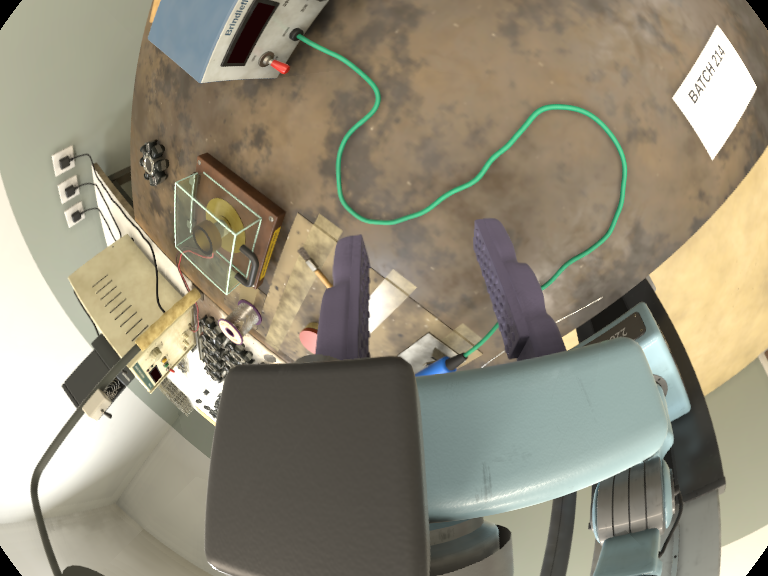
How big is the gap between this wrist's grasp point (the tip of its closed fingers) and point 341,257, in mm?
17

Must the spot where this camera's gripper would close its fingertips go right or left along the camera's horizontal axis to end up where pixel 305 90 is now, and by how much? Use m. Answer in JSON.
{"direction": "left", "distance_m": 0.074}

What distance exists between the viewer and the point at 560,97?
6.30 inches

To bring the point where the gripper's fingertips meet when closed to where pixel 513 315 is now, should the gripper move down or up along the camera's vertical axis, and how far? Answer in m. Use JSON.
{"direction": "down", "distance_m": 0.025}

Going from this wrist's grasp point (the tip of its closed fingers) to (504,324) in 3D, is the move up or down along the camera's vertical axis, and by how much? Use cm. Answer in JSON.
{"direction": "down", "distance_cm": 2.9}

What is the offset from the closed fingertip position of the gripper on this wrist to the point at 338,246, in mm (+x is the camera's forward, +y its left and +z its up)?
(-9, 11, -1)

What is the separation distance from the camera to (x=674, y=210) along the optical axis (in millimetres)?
158

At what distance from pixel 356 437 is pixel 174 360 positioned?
37.10 inches

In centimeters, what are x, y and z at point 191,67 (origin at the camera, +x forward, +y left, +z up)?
(13.8, 15.8, 18.0)

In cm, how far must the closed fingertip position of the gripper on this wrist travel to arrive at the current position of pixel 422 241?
18.3

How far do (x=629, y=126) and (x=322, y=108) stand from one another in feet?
0.962

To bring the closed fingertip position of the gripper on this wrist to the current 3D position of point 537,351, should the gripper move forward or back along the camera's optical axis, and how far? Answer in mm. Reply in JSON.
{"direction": "back", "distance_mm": 51}

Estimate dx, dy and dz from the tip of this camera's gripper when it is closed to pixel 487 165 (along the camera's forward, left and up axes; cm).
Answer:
(10.0, -9.8, 9.0)

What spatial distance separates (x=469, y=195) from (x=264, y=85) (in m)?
0.259

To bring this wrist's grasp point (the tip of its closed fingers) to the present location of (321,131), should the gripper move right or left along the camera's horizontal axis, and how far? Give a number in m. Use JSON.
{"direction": "left", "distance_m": 0.058}

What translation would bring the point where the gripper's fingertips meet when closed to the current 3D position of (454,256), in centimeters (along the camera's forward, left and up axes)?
(17.0, -8.2, 1.6)

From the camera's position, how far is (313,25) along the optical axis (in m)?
0.183

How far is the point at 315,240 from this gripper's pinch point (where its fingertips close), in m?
0.240

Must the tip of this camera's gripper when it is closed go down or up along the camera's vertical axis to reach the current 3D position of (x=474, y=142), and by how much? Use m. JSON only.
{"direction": "up", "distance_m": 0.111}

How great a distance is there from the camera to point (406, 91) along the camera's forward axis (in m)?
0.206
